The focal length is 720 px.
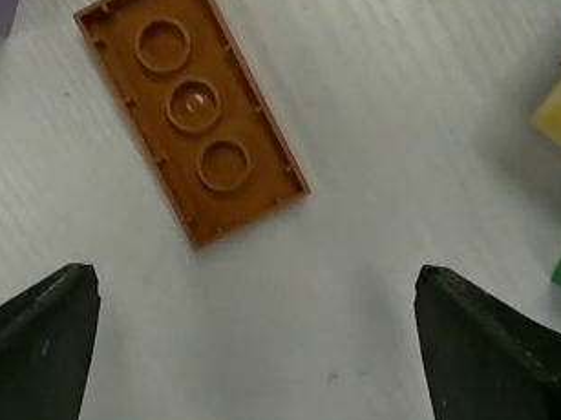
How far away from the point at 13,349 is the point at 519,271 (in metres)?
0.132

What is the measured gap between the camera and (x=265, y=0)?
17.6cm

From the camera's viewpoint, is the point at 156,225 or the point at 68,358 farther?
the point at 156,225

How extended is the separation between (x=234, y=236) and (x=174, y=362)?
0.121ft

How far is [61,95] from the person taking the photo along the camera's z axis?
0.178 m

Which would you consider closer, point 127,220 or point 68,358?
point 68,358

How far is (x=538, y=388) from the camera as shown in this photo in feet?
0.277

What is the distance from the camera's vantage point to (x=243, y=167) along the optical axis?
175 millimetres

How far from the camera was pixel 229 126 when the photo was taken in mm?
173

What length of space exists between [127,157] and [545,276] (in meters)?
0.111

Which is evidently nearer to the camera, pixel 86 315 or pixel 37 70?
pixel 86 315

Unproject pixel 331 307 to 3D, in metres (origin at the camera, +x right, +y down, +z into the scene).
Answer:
(0.013, 0.025, 0.188)

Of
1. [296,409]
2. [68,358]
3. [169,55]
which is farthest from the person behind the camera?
[296,409]

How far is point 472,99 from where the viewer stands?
0.595 ft

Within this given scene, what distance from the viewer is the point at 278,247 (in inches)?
7.29

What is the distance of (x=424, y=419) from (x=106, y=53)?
0.124 m

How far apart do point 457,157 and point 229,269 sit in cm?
6.4

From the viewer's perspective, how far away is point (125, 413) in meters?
0.190

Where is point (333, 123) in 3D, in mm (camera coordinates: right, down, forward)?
(13, -22, 181)

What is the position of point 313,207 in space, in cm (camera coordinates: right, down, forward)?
(0.8, -0.1, 18.4)

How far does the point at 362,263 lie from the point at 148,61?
7.4 centimetres

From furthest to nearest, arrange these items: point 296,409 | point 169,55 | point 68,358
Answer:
point 296,409 > point 169,55 > point 68,358

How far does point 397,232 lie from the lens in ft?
0.609
